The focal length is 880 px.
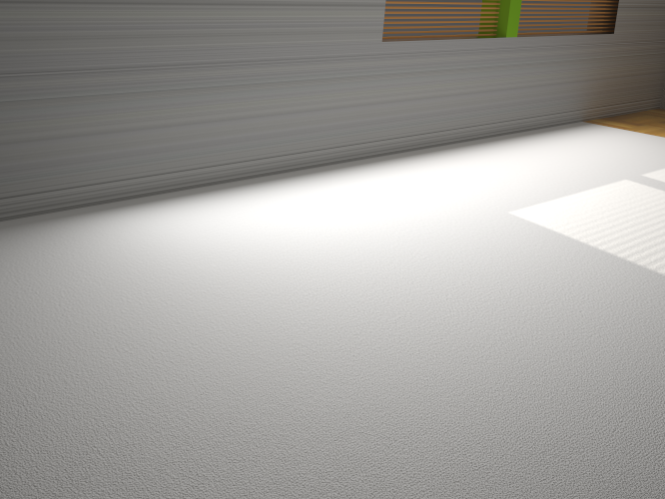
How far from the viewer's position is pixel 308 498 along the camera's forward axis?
191 cm

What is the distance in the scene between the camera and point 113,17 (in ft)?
11.7

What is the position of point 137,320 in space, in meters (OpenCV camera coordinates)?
(-0.59, 0.22, 2.67)

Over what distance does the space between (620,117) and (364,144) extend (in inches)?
122

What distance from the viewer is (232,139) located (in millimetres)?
4240

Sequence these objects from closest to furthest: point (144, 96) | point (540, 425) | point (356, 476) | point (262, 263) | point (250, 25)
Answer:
point (356, 476), point (540, 425), point (262, 263), point (144, 96), point (250, 25)

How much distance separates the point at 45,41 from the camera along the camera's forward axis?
3.36 metres

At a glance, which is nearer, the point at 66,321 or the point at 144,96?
the point at 66,321

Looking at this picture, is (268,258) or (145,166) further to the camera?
(145,166)

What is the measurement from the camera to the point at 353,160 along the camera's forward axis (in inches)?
195

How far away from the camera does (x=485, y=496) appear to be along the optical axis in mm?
1987

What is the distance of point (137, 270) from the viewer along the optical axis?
3067 millimetres

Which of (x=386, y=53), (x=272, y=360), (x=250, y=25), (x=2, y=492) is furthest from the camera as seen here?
(x=386, y=53)

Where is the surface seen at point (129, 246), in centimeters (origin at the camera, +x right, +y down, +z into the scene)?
(-77, -1, 330)

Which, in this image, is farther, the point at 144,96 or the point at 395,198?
the point at 395,198

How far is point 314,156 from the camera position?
4710mm

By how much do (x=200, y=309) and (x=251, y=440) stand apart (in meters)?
0.77

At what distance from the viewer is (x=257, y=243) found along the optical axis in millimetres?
3464

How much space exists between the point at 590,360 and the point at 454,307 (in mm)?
482

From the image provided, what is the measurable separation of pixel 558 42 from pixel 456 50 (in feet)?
4.05

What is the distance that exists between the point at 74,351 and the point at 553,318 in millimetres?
1541

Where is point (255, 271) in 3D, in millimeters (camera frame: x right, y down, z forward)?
(-277, 79, 3159)

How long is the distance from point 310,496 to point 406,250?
1.72 metres
